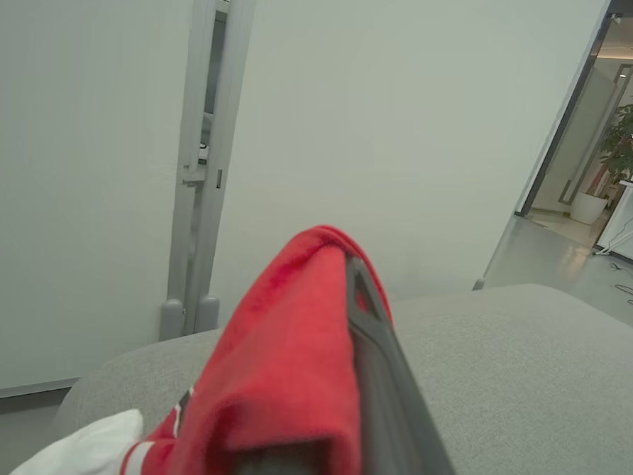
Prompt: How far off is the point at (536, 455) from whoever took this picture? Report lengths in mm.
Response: 346 millimeters

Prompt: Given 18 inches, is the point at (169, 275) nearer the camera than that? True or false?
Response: false

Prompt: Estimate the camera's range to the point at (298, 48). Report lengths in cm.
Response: 59.4 centimeters

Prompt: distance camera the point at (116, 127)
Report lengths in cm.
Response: 52.4 centimeters

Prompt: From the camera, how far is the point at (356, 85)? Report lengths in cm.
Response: 67.1 centimeters

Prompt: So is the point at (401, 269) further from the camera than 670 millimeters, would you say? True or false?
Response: true

